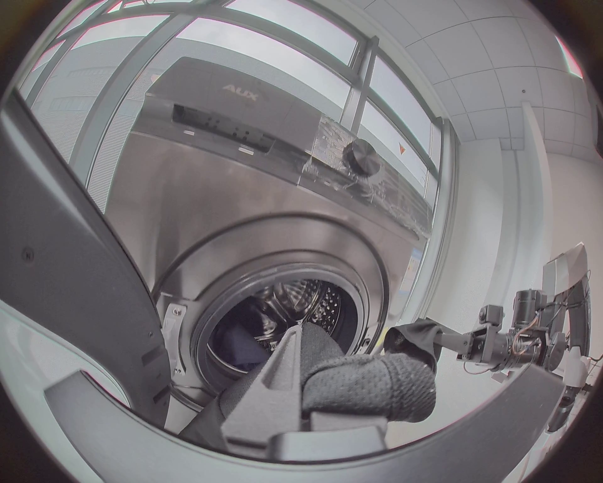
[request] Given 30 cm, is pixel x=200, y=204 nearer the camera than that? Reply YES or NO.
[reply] YES
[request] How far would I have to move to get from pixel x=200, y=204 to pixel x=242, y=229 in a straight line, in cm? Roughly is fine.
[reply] approx 6 cm
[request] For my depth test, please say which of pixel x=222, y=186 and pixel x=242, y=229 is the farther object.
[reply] Pixel x=242, y=229, by depth.
